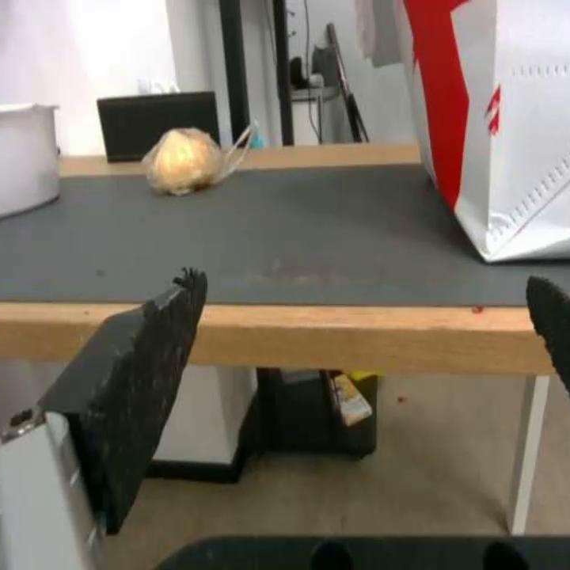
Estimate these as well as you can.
How long is the beige plastic-wrapped ball located at (x=184, y=163)? (Unit: m) Roughly is fine.
0.10 m

How far would I have to move to get from the beige plastic-wrapped ball located at (x=184, y=163) to the takeout bag located at (x=564, y=115) in a straight line? (Unit: m) Roughly is fine.
0.43 m

Tell me how far into the scene the takeout bag located at (x=564, y=115) sits, measured from the camera. (Unit: m) Roughly is fine.
0.26 m

camera to the beige plastic-wrapped ball located at (x=184, y=163) distance pls
(Unit: m) Roughly is fine.
0.50 m

